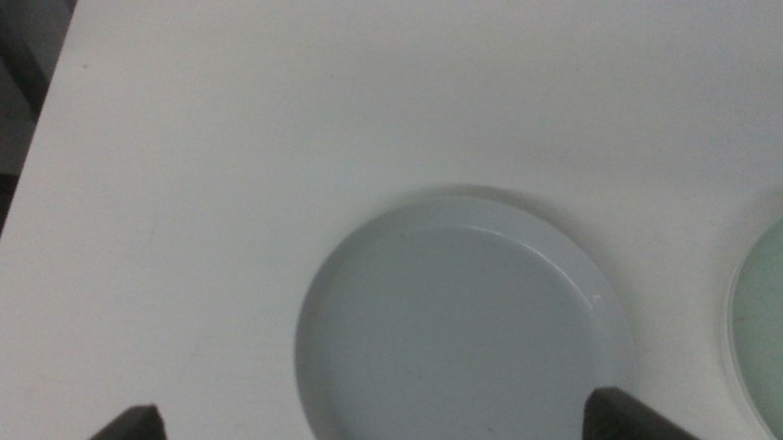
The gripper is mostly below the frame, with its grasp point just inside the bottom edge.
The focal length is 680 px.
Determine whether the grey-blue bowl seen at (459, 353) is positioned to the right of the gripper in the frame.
Yes
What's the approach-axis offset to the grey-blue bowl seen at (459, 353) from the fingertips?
Roughly 23 centimetres ahead of the tips.
